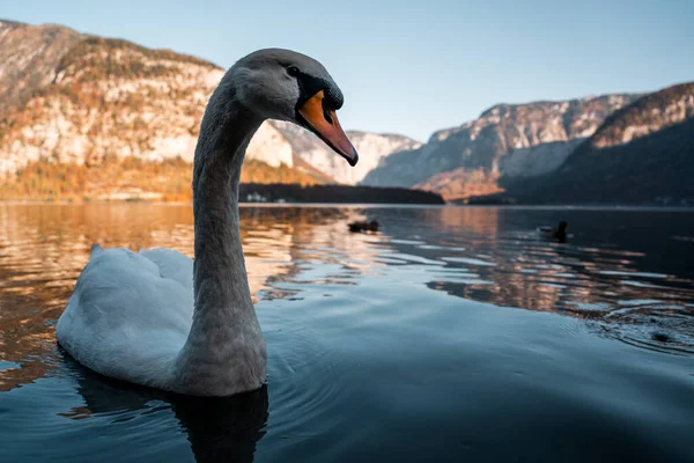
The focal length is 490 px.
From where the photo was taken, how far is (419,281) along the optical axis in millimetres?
10227

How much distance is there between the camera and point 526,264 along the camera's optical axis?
13.6 m

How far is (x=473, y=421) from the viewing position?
342cm

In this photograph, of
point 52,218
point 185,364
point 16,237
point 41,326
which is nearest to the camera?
point 185,364

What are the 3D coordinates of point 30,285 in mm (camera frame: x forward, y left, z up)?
(8742, 5644, -960)

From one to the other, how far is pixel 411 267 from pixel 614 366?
7725 millimetres

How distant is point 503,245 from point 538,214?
176ft

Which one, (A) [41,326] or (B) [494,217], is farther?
(B) [494,217]

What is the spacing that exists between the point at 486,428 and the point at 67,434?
8.99 feet

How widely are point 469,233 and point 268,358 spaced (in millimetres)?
23655

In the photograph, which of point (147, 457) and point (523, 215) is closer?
point (147, 457)

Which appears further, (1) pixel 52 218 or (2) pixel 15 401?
(1) pixel 52 218

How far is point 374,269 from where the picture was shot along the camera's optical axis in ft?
39.5

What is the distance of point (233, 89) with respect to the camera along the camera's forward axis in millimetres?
3176

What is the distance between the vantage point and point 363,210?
7244cm

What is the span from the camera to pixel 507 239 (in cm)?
2323

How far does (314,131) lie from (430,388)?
7.91ft

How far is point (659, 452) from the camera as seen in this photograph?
299 centimetres

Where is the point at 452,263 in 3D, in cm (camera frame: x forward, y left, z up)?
(1352, -292, -88)

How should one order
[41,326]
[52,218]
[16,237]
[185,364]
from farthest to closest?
[52,218]
[16,237]
[41,326]
[185,364]

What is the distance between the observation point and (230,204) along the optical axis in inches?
139

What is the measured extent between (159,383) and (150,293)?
1379 mm

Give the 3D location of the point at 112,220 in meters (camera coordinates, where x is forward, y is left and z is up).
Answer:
(32.91, 15.73, 0.74)
